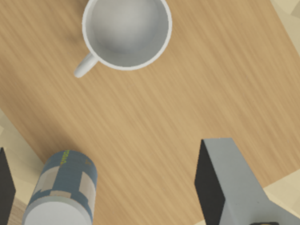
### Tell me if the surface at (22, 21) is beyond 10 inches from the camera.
yes

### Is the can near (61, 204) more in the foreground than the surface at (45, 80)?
yes

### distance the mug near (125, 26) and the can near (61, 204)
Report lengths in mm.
approx. 210 millimeters

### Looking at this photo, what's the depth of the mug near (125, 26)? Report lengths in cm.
approx. 37.9 centimeters

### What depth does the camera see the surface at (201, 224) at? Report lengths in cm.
approx. 49.3 centimeters

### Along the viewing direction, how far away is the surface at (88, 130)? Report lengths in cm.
approx. 42.5 centimeters

